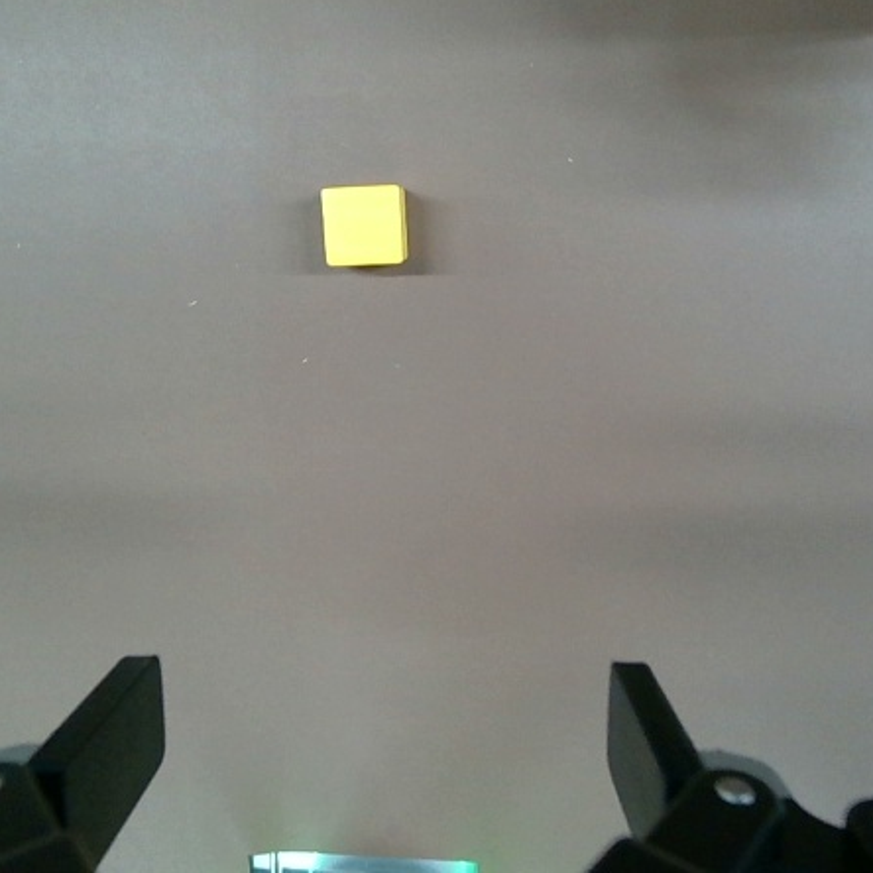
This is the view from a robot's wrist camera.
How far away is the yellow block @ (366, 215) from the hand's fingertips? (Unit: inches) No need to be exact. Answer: 15 inches.
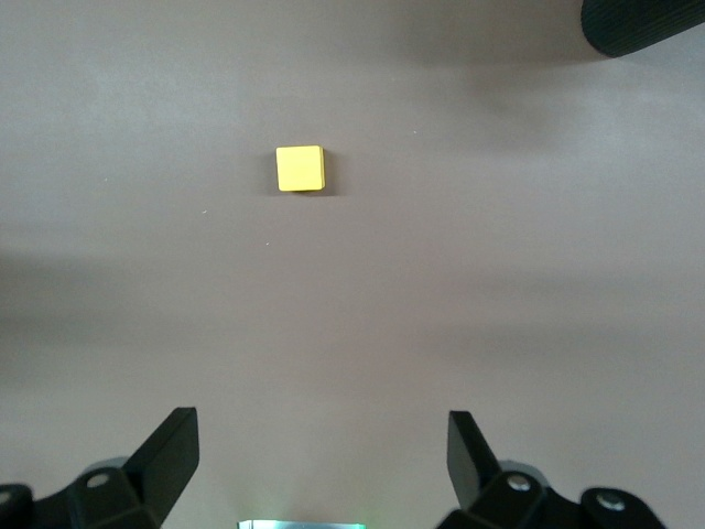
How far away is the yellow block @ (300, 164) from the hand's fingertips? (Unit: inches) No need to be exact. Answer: 15 inches.
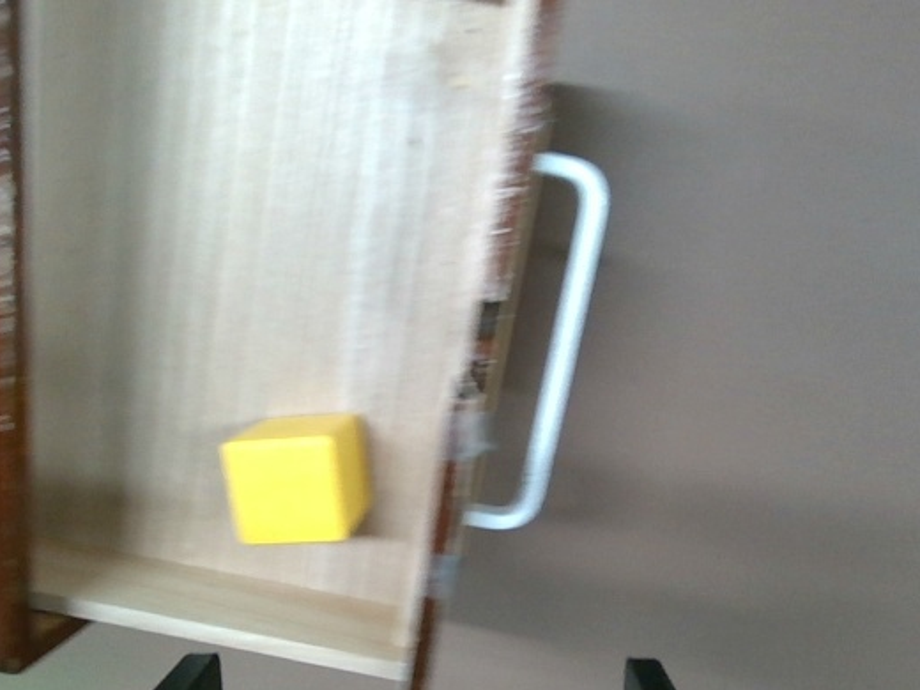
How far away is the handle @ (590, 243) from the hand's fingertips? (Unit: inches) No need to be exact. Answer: 8 inches.
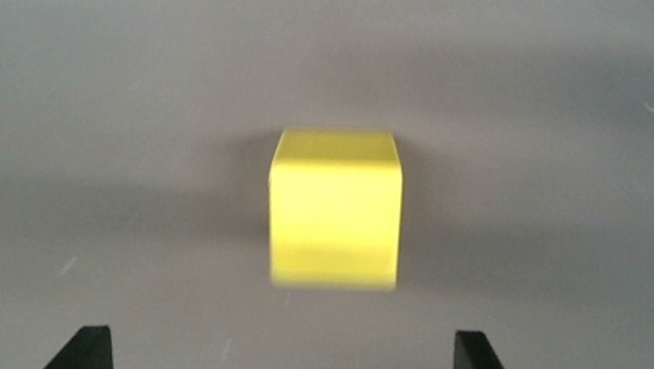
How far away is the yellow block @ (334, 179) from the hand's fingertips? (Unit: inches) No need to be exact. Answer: 3 inches.
